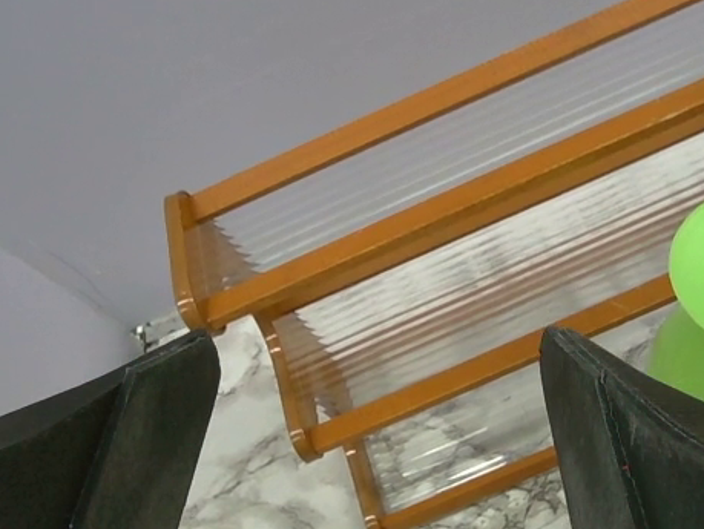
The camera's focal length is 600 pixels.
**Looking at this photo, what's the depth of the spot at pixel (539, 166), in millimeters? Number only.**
330

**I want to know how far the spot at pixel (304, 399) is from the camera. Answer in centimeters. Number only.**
46.0

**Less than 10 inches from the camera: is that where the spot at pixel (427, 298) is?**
No

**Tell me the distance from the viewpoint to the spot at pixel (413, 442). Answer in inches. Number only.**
22.5

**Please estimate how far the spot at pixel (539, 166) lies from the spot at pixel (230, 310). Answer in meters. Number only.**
0.193

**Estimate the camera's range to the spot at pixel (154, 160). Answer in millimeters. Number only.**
600

